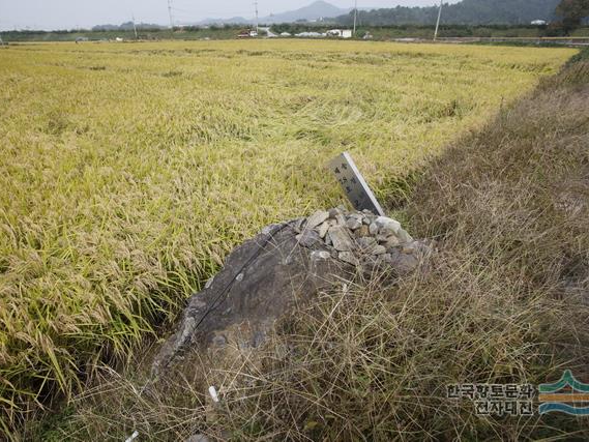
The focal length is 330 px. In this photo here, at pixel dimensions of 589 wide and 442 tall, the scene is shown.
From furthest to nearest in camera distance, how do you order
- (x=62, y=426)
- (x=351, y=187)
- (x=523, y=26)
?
1. (x=523, y=26)
2. (x=351, y=187)
3. (x=62, y=426)

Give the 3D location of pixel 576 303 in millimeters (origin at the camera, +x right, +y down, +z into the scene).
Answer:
(1484, 436, 1755)

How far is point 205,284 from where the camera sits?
209cm

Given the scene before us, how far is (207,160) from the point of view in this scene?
140 inches

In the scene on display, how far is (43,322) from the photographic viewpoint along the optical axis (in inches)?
63.9

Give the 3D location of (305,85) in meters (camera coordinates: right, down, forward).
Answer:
(0.30, -3.52, 8.56)

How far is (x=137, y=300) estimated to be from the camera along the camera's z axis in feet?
6.27

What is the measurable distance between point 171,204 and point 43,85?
7.34m

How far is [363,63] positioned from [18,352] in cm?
1560

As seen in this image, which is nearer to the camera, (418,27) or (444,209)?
(444,209)

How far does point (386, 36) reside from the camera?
4846 centimetres

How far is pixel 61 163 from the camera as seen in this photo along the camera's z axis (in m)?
3.29

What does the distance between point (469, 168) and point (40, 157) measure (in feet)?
14.4

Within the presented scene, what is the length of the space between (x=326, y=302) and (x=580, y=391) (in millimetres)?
1009

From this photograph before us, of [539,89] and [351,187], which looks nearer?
[351,187]

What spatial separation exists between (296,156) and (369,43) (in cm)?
3048

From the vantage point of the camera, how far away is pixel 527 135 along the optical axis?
13.6ft

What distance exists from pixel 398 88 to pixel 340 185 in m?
5.82

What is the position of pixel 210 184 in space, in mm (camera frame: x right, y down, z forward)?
(-784, -340, 3076)

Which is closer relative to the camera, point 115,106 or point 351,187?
point 351,187

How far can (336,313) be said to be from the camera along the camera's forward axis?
1.56 m

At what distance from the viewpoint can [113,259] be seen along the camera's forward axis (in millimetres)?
2025

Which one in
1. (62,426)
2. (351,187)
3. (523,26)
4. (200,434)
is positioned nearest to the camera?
(200,434)
